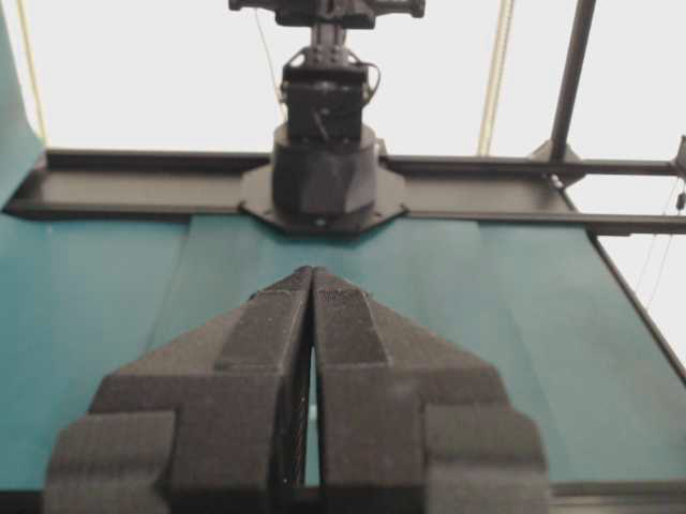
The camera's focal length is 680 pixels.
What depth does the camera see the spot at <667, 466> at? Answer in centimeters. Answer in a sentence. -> The estimated depth of the spot at <667, 466> from the camera is 50 cm.
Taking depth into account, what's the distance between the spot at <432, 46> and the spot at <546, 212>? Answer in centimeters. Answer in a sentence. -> Taking depth into account, the spot at <432, 46> and the spot at <546, 212> are 49 cm apart.
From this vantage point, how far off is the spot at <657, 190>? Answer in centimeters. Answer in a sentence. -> The depth of the spot at <657, 190> is 113 cm.
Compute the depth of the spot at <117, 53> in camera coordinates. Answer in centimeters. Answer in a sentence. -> The spot at <117, 53> has a depth from the camera of 118 cm.
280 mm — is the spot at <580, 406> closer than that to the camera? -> nope
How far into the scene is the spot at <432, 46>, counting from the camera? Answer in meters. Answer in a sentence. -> The distance between the lens and the spot at <432, 46> is 1.21 m.
